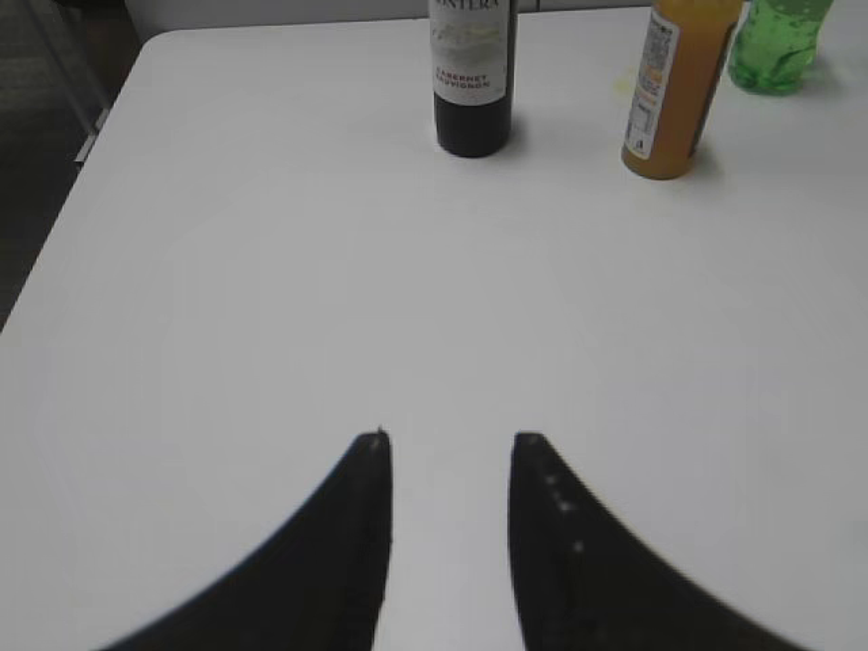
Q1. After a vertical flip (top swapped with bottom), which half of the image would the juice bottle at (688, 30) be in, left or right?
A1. Right.

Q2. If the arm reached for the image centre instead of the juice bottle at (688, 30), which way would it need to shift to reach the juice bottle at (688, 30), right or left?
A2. Right.

